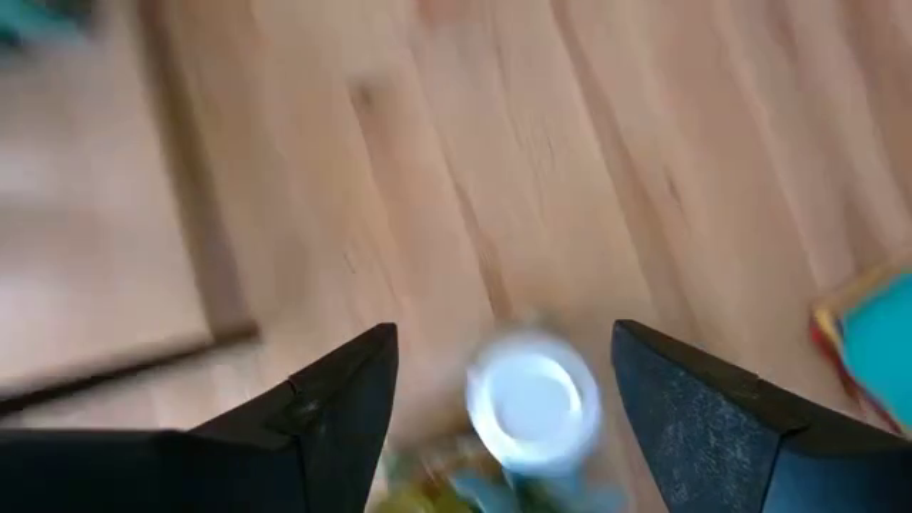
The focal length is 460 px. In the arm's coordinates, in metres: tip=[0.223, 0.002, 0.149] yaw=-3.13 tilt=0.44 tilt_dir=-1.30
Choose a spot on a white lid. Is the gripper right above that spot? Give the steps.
White lid: at (533, 389)
Going straight down, the gripper lands at: (511, 315)
Offset right in the image ≈ 0.009 m
Offset up in the image ≈ -0.021 m
Image right, in the arm's axes = (cos(yaw), sin(yaw)) = (cos(-3.13), sin(-3.13)) = (-1.000, -0.012)
Image up, in the arm's axes = (-sin(yaw), cos(yaw)) = (0.012, -1.000)
Move = offset right · image right + offset up · image up = 0.009 · (-1.000, -0.012) + (-0.021) · (0.012, -1.000) = (-0.009, 0.021) m
Goal = tip + move = (0.223, 0.002) + (-0.009, 0.021) = (0.214, 0.023) m
Length of the move = √((-0.009)² + 0.021²) = 0.023 m
Lined up (within 0.02 m)? 0.023 ≥ 0.02, so no
